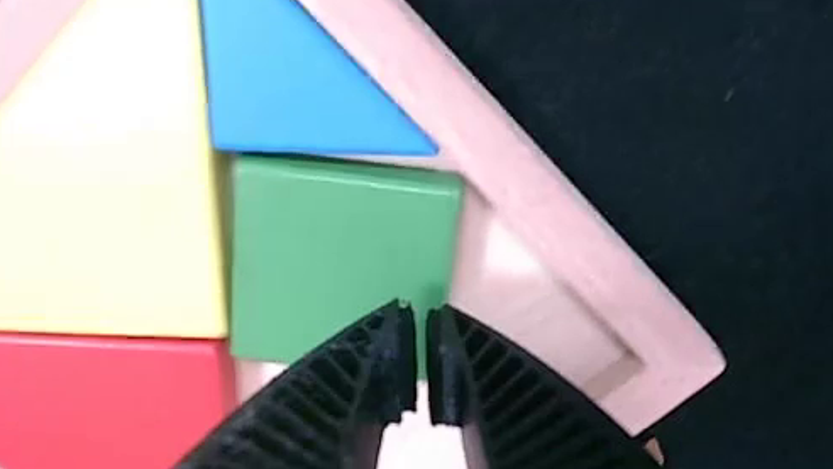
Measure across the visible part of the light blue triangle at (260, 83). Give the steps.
Physical size ≈ 2.4 cm
Edge pixels: (211, 131), (320, 25)
Apparent size = √((320 − 211)² + (131 − 25)²) = 152 px
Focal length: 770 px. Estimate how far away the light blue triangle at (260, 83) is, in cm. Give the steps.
Depth = focal length × physical size / apparent size = 770 × 2.4 / 152 = 12.2 cm
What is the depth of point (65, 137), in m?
0.121
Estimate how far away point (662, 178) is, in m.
0.131
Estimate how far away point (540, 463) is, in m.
0.093
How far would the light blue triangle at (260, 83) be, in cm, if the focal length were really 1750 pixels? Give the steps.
Depth = focal length × physical size / apparent size = 1750 × 2.4 / 152 = 27.6 cm
